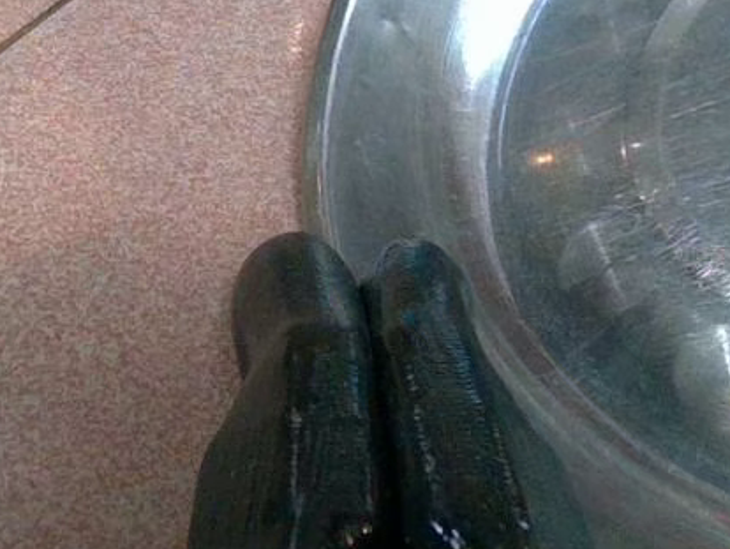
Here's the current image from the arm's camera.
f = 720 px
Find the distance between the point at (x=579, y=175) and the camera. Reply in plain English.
The depth of the point at (x=579, y=175) is 12.5 cm.
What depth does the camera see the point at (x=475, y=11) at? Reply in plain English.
The point at (x=475, y=11) has a depth from the camera of 13.2 cm.
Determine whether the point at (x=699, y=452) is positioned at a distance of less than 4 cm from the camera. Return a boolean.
False
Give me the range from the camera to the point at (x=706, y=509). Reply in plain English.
Relative to the camera, the point at (x=706, y=509) sits at a depth of 10.3 cm.
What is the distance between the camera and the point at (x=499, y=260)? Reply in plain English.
The point at (x=499, y=260) appears at a camera distance of 12.2 cm.
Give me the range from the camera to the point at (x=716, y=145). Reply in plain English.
The distance between the lens and the point at (x=716, y=145) is 12.0 cm.
